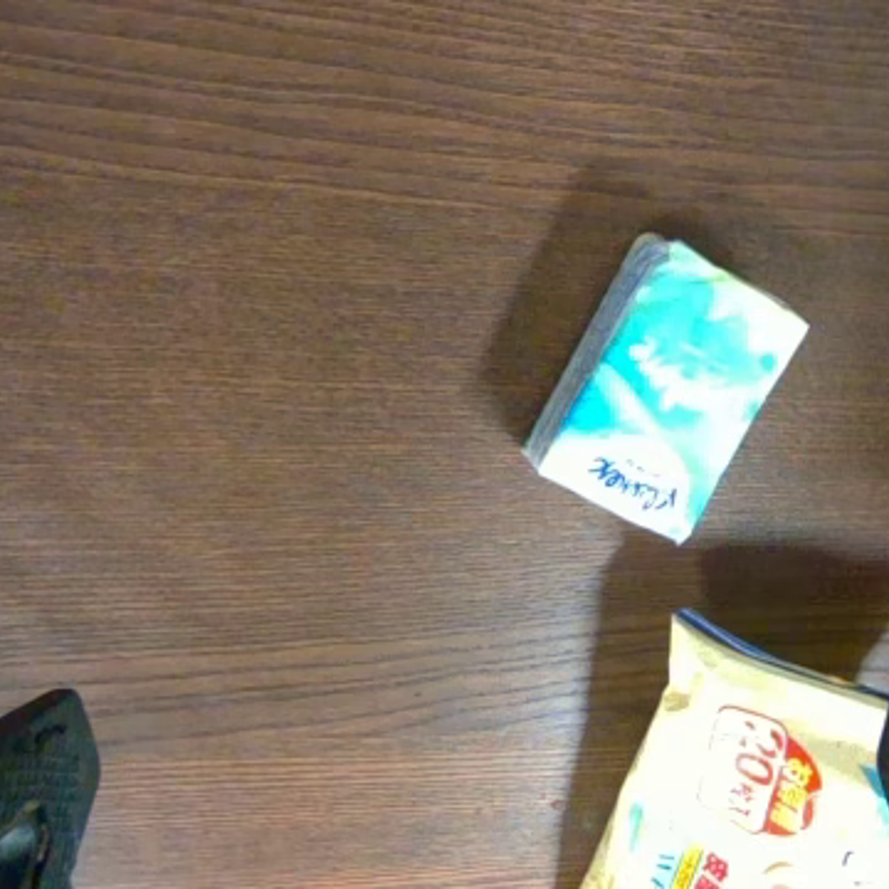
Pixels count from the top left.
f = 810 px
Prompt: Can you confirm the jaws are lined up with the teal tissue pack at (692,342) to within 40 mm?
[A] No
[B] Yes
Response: A

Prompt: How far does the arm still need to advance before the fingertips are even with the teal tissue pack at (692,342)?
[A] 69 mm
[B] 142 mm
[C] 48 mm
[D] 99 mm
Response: B

